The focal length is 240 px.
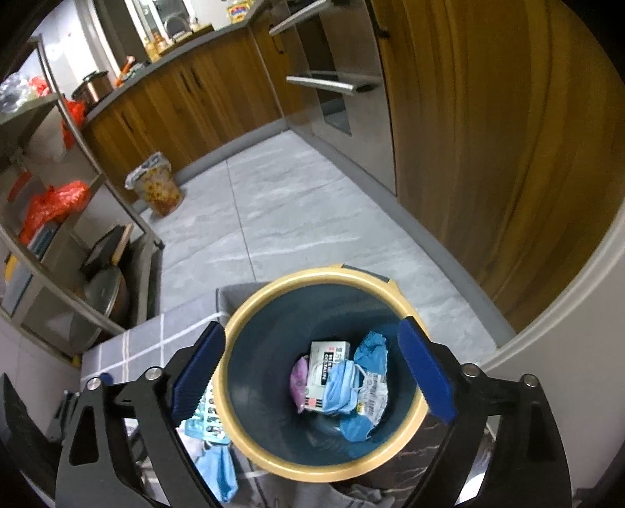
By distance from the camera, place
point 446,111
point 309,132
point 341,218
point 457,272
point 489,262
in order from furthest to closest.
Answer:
point 309,132, point 341,218, point 457,272, point 489,262, point 446,111

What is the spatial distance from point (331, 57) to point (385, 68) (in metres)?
0.226

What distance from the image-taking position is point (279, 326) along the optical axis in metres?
0.354

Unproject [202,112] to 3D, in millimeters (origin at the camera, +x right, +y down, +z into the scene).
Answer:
(-638, -832, 1084)

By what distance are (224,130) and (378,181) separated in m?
1.068

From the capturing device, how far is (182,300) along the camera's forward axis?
2.375 ft

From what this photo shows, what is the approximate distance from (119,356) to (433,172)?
0.735 metres

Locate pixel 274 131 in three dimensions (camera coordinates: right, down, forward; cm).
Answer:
(-24.6, -79.8, 135.9)

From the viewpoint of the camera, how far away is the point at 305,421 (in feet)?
1.250

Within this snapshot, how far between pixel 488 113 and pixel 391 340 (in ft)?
1.123

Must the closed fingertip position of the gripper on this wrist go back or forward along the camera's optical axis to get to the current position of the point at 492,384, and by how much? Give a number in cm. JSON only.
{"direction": "back", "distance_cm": 7.3}

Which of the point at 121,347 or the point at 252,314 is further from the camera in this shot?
the point at 121,347

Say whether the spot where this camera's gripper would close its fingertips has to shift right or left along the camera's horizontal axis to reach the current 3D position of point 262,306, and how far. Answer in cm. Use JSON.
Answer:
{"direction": "left", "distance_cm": 7.1}

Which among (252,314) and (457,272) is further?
(457,272)

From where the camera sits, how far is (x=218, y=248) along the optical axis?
32.74 inches

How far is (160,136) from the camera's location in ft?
3.479

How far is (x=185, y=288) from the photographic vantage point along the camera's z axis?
75.8cm

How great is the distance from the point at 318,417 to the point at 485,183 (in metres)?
0.498

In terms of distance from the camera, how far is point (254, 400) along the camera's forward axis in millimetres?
297

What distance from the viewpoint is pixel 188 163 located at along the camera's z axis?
126.0 cm

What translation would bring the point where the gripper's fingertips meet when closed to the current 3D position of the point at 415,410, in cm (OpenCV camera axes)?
(9.7, 11.1, 5.5)

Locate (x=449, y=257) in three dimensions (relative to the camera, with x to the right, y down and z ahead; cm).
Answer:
(30.3, -0.2, 47.6)

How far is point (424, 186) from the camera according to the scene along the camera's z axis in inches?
17.51

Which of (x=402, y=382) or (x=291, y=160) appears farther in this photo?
(x=291, y=160)

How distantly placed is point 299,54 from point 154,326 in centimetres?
87.7

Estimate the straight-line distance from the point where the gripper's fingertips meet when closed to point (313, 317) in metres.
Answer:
0.251

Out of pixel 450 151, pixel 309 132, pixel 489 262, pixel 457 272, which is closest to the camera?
pixel 450 151
